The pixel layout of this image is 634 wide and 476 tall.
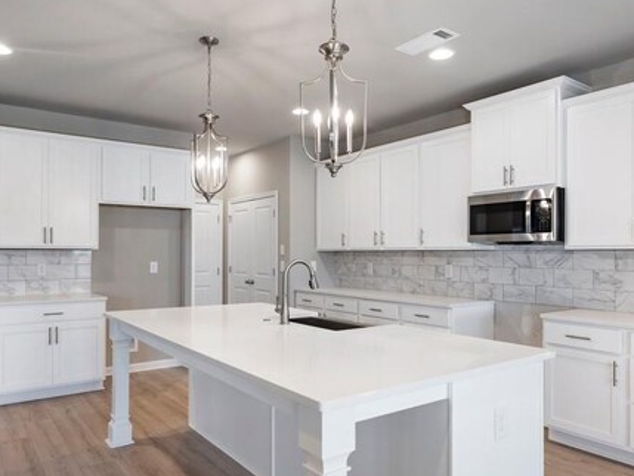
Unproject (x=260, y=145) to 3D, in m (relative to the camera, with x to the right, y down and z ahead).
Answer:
(-0.69, -1.13, 6.16)

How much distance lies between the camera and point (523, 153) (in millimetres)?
3740

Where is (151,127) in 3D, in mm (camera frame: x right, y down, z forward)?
(-1805, -1194, 5448)

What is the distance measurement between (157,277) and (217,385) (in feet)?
8.64

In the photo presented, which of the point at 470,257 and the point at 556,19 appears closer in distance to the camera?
the point at 556,19

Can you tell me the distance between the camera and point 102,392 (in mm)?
4527

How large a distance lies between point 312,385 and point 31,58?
3.19 m

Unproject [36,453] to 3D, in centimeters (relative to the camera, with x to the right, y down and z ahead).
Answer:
(-181, 138, 313)

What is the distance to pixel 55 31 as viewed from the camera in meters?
3.02

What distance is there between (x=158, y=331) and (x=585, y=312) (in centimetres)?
282

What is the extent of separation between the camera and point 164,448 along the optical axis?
322 cm

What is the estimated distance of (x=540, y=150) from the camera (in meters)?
3.64

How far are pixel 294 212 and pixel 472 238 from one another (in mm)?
2203

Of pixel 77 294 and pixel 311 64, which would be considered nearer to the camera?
pixel 311 64

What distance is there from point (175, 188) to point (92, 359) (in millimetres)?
1893

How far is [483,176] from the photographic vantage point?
4.00 meters

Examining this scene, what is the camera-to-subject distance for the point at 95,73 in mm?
3752

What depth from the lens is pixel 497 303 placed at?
4295 mm

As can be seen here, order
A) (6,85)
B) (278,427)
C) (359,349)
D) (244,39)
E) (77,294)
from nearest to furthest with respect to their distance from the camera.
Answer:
(359,349)
(278,427)
(244,39)
(6,85)
(77,294)

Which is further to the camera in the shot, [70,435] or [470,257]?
[470,257]

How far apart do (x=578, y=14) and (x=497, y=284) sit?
2.19 m

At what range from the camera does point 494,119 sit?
3929 millimetres

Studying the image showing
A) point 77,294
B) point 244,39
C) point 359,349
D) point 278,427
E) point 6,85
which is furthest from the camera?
point 77,294
